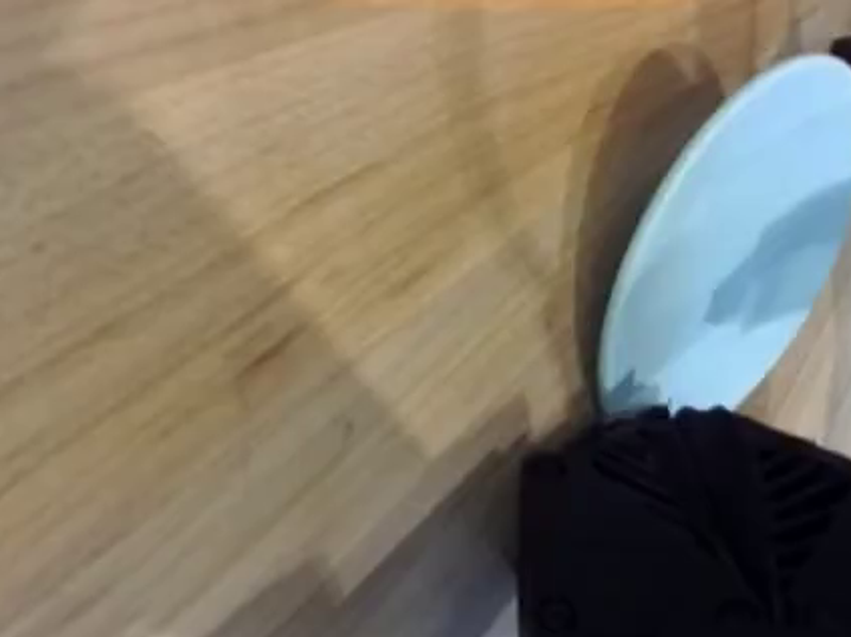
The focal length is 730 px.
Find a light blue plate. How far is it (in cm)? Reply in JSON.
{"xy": [745, 222], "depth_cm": 21.0}
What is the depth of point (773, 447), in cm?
17.0
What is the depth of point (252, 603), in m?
0.109
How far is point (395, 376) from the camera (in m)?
0.126
